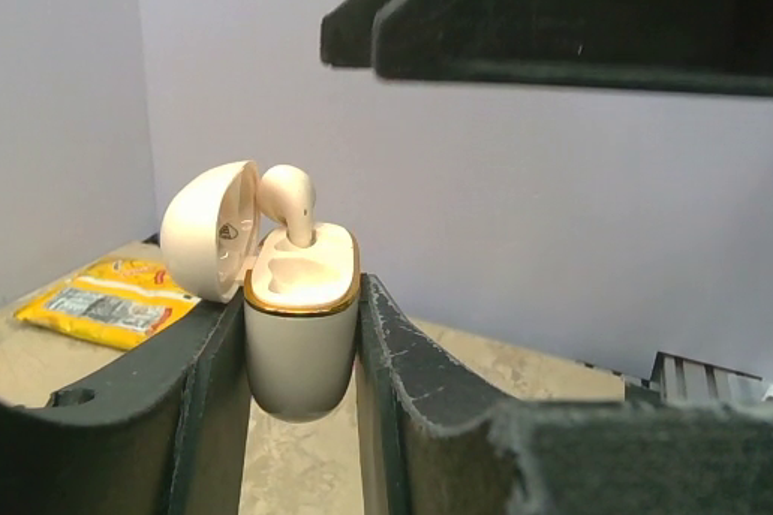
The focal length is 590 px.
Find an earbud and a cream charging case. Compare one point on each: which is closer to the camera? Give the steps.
Earbud: at (286, 190), depth ≈ 14.2 cm
Cream charging case: at (300, 289), depth ≈ 11.4 cm
Compare the depths: 11.4 < 14.2
Closer to the camera: cream charging case
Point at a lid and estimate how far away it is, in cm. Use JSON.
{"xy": [210, 225], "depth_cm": 10.5}
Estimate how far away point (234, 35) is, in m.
0.777
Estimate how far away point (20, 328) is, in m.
0.670
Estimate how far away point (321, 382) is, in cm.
11.1
